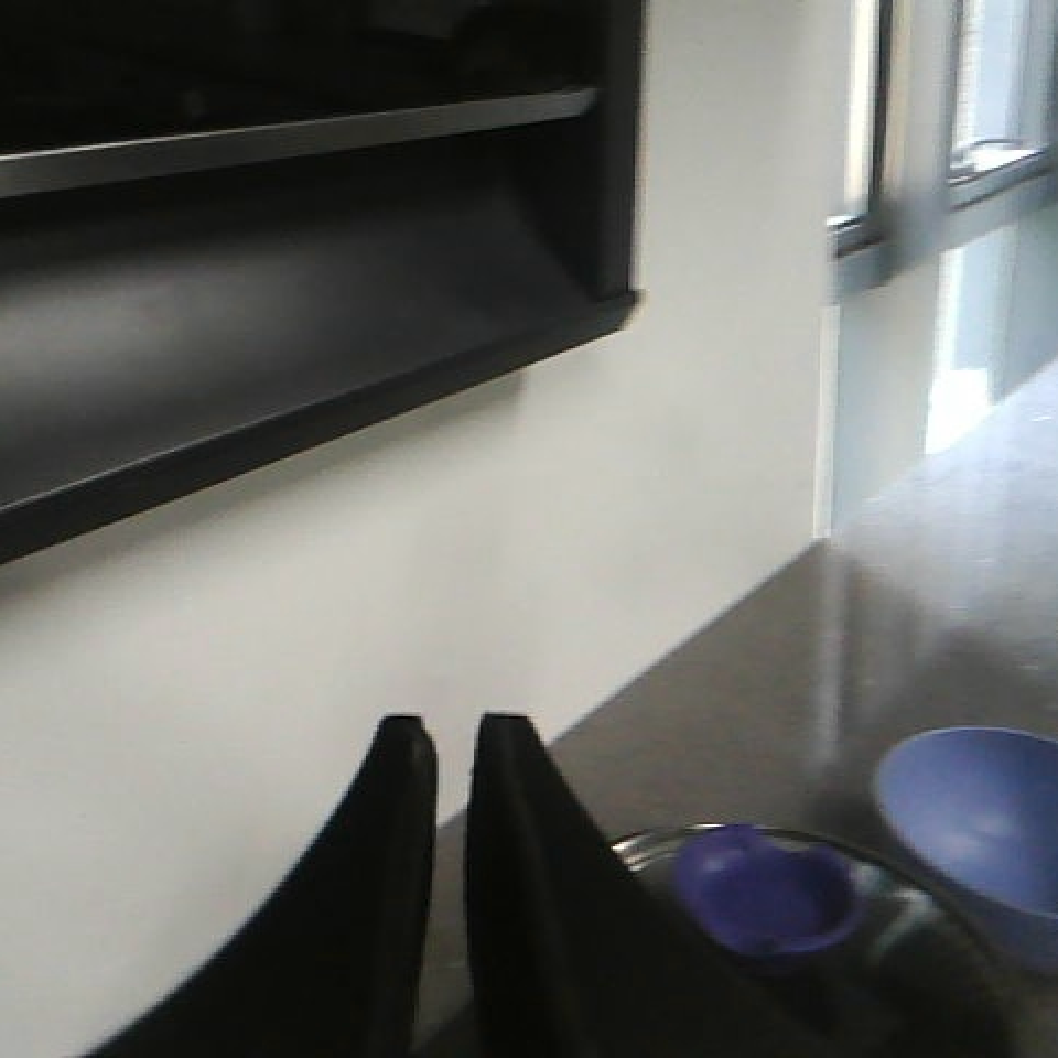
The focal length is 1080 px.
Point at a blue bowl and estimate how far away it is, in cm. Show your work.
Pixel: (1041, 836)
Edges: (1018, 732), (1018, 962)
Size in the image = 962 - 732 = 230 px
Real size ≈ 12.9 cm
Distance from the camera = focal length × real size / size in the image = 1080 × 12.9 / 230 = 60.6 cm
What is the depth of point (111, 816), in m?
0.50
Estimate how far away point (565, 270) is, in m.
0.56
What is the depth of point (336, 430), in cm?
45.5
